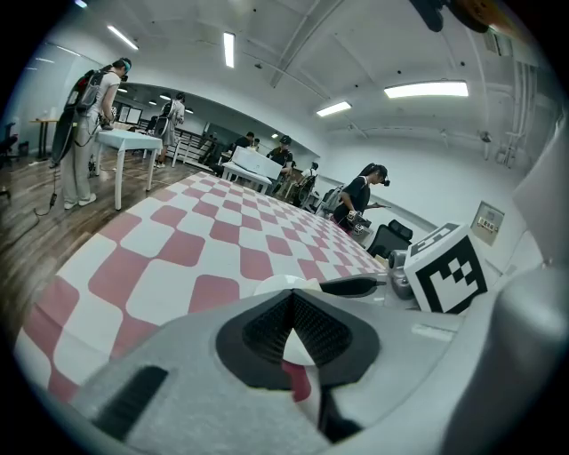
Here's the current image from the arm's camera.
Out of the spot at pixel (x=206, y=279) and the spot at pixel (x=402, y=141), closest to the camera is the spot at pixel (x=206, y=279).
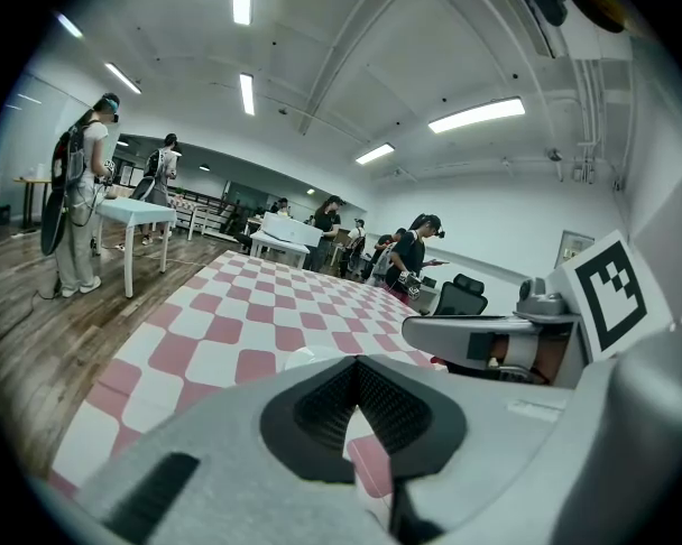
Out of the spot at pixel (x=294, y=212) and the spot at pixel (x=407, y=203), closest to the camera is the spot at pixel (x=407, y=203).
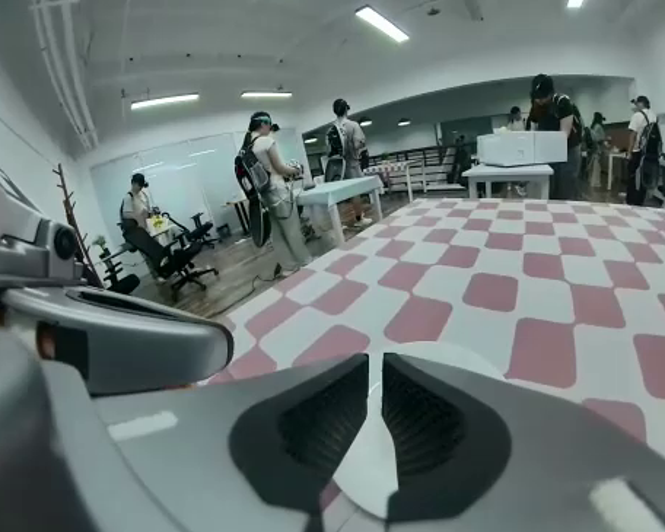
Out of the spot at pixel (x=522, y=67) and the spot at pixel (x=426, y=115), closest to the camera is the spot at pixel (x=522, y=67).
